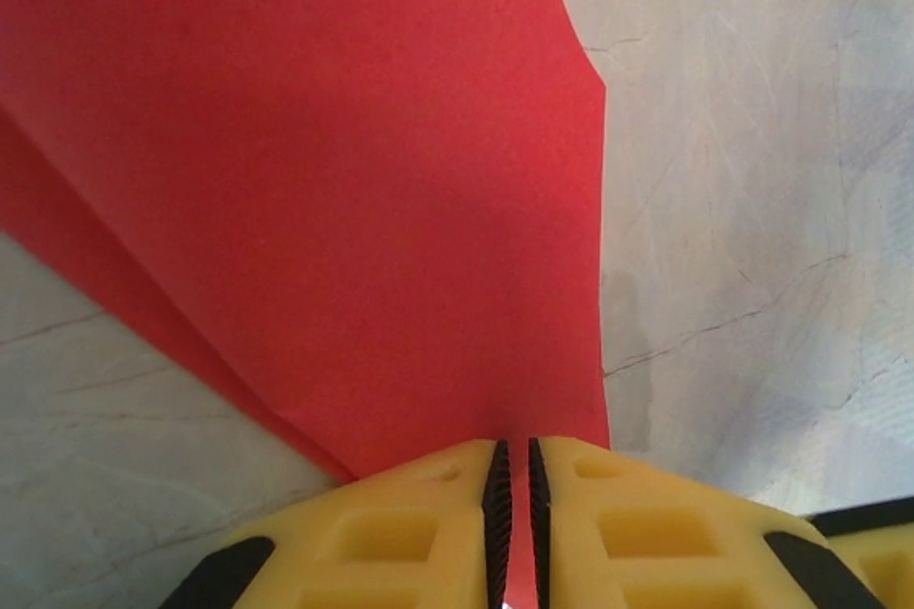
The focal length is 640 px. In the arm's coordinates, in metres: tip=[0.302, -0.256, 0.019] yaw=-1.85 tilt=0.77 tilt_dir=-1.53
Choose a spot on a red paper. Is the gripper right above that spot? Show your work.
Red paper: at (324, 127)
Spot straight below the gripper: (508, 464)
Gap right in the picture ≈ -0.026 m
Gap up in the picture ≈ 0.051 m
Picture right, in the arm's axes = (cos(yaw), sin(yaw)) = (cos(-1.85), sin(-1.85)) = (-0.276, -0.961)
Picture up, in the arm's axes = (-sin(yaw), cos(yaw)) = (0.961, -0.276)
Move = gap right · picture right + gap up · picture up = -0.026 · (-0.276, -0.961) + 0.051 · (0.961, -0.276) = (0.056, 0.011) m
New position = tip + move = (0.302, -0.256) + (0.056, 0.011) = (0.358, -0.245) m
Distance to move = √(0.056² + 0.011²) = 0.057 m
Lined up (within 0.02 m)? 0.057 ≥ 0.02, so no
